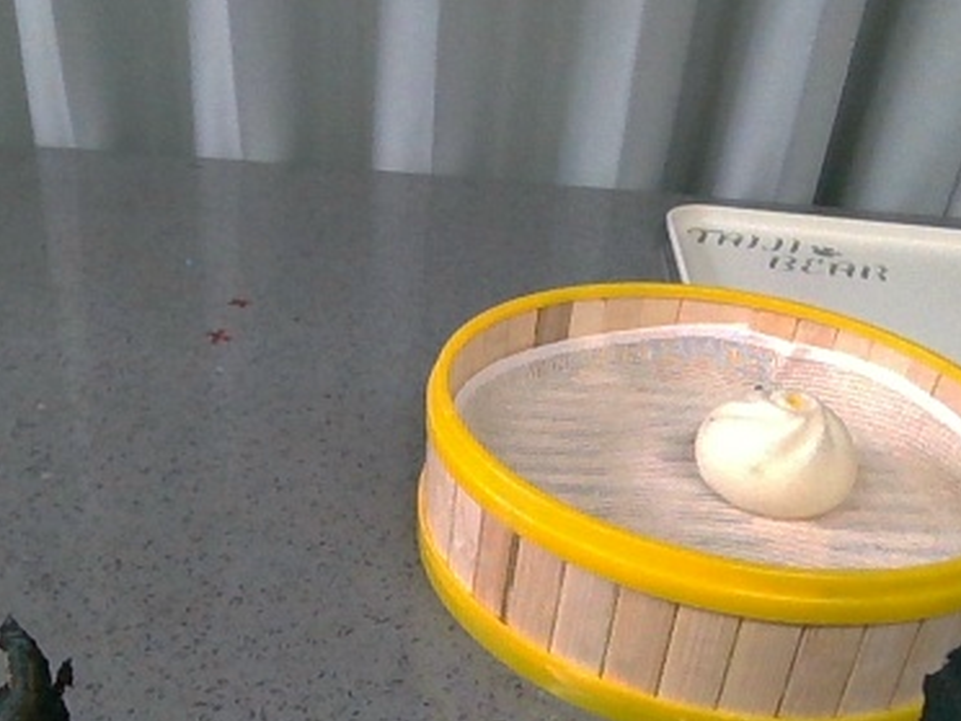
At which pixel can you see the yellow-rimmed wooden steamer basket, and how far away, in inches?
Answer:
(729, 642), 12 in
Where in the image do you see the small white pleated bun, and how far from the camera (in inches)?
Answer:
(778, 456), 15 in
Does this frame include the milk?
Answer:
Nope.
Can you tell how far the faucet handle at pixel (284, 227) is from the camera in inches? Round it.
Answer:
This photo doesn't show any faucet handle.
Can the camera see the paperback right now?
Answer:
Nope.
